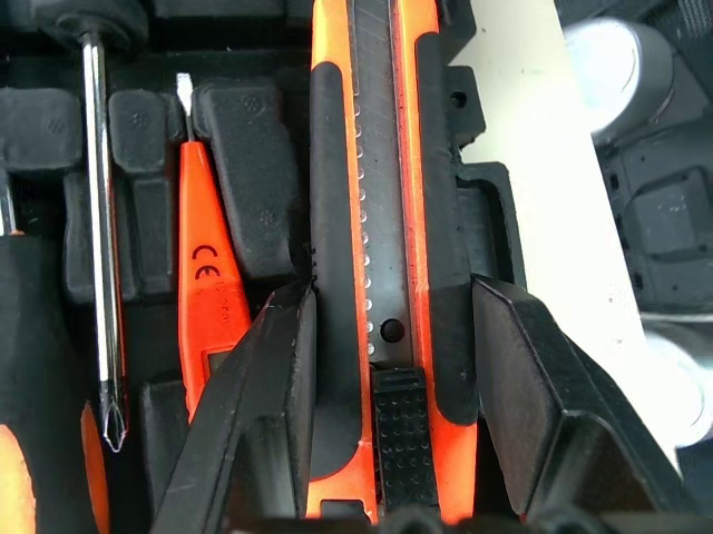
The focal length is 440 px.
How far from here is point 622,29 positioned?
294mm

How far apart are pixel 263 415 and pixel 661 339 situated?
32.2cm

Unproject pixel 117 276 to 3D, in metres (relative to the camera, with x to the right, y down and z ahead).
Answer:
(-0.052, 0.002, 0.095)

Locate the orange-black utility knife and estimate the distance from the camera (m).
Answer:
(368, 134), 0.104 m

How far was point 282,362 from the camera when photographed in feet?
0.242

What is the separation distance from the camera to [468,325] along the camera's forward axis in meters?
0.105

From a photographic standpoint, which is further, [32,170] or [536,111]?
[536,111]

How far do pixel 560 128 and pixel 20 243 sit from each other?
0.531ft

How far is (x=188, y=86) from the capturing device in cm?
10.6

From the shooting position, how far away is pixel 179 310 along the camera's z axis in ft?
0.317

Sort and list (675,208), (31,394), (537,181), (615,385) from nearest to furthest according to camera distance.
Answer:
1. (615,385)
2. (31,394)
3. (537,181)
4. (675,208)

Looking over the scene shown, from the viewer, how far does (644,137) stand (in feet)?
1.005

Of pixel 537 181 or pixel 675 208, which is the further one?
pixel 675 208

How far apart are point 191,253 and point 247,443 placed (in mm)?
52

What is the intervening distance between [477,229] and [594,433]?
59 millimetres

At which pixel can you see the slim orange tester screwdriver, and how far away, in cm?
(208, 279), 9.7 cm

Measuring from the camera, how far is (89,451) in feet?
0.297

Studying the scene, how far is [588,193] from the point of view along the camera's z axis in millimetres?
152

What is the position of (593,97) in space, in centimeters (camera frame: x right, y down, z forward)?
(16.1, -11.7, 29.8)
